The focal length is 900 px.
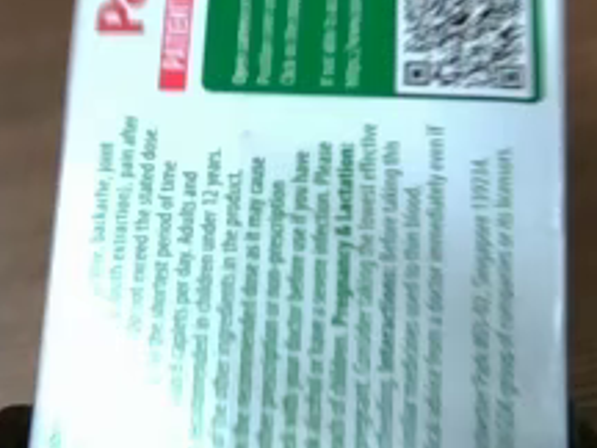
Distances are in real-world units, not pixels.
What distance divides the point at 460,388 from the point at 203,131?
1.32 inches

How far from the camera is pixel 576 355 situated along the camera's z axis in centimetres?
19.5

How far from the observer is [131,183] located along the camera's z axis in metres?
0.085

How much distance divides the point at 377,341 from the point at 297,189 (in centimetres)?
1.6

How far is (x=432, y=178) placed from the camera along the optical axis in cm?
8.4

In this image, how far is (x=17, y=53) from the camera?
0.670 feet

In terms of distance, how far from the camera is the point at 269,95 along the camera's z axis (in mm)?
86

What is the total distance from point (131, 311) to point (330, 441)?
21mm

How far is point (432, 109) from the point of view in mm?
85

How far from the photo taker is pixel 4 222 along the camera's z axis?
7.75 inches

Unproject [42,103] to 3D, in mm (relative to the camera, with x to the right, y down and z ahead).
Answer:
(-58, -28, 202)

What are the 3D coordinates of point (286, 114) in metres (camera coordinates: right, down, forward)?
(-0.001, -0.011, 0.086)

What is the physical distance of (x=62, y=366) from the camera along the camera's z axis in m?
0.083

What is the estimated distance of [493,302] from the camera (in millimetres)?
82

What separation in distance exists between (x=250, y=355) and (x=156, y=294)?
1.0cm

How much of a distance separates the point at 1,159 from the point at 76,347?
12.7 centimetres

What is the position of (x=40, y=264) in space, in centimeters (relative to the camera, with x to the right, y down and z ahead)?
(-5.6, 0.8, 19.5)

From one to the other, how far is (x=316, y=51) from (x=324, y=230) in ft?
0.058
